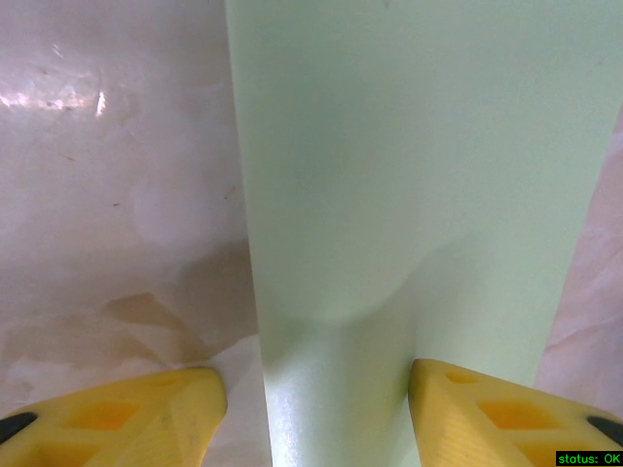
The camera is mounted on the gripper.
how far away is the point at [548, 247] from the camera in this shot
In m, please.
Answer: 0.099
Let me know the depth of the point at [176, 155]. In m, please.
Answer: 0.065
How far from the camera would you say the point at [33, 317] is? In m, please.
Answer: 0.070
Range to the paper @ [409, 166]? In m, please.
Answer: 0.076
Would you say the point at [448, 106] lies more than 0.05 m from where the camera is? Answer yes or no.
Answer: yes
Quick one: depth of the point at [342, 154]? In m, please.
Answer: 0.071
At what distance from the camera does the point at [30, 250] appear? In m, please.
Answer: 0.065
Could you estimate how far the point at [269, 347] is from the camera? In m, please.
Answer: 0.087
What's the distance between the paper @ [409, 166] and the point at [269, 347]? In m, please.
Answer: 0.050
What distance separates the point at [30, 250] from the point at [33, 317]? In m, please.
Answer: 0.014
